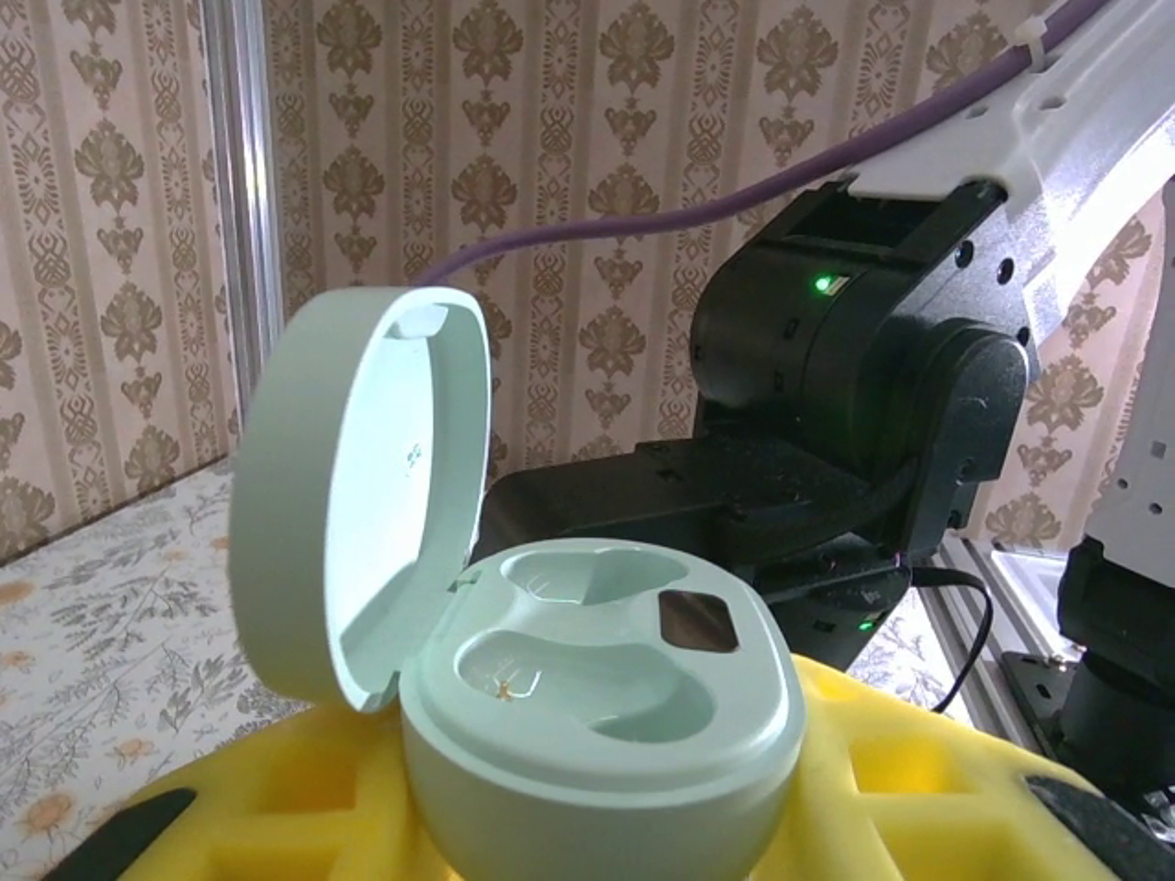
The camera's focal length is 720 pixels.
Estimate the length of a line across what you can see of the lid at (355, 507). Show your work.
Physical size ≈ 3.7 cm
Edge pixels: (331, 701), (383, 289)
Apparent size = √((383 − 331)² + (701 − 289)²) = 415 px
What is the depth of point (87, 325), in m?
0.60
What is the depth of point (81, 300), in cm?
59.8
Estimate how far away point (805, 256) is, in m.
0.20
